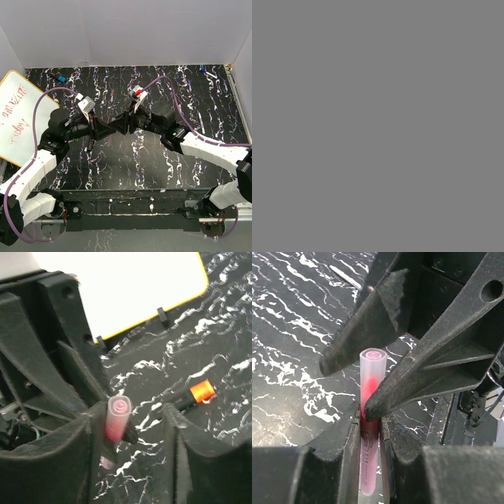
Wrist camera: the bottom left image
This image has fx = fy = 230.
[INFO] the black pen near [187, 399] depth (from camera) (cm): 36.8
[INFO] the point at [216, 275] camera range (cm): 50.5
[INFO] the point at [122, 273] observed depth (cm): 47.5
